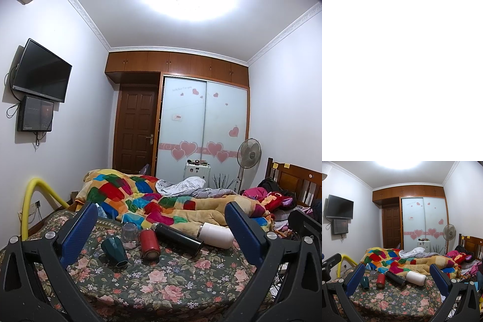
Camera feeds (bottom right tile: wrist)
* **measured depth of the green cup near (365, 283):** 16.5 in.
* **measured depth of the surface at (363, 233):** 79.0 in.
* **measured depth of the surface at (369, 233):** 91.6 in.
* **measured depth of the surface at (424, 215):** 87.3 in.
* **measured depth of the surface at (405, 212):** 91.0 in.
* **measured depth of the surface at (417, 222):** 90.4 in.
